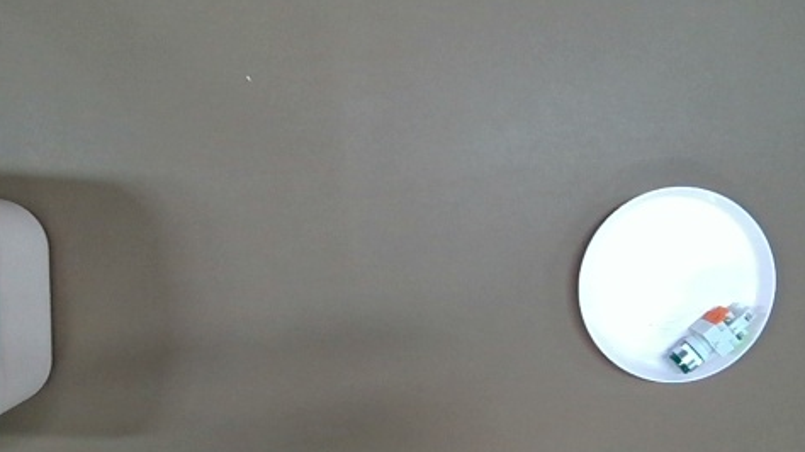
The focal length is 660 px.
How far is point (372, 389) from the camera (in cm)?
65.2
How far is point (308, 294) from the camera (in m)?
0.640
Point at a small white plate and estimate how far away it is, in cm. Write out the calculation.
Location: (680, 250)
Edge pixels: (579, 284), (775, 284)
Apparent size = 775 - 579 = 196 px
Real size ≈ 18.3 cm
Distance = focal length * real size / apparent size = 660 * 18.3 / 196 = 61.6 cm
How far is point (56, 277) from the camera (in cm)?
64.2
